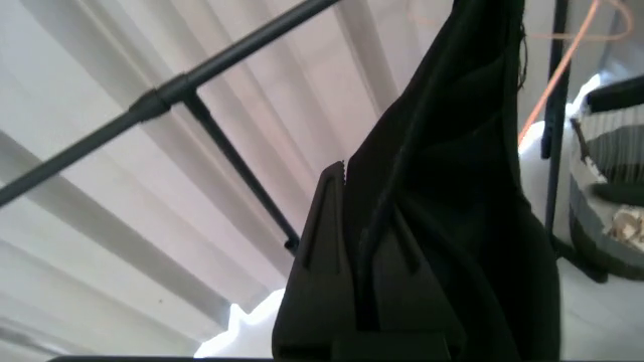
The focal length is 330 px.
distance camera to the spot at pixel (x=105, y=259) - 1019mm
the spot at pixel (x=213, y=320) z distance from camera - 1352mm
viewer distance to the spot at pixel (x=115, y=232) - 990mm
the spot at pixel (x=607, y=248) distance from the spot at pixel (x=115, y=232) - 1468mm
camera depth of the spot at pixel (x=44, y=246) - 926mm
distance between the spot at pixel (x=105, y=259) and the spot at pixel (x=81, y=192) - 254mm
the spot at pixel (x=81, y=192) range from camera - 887mm
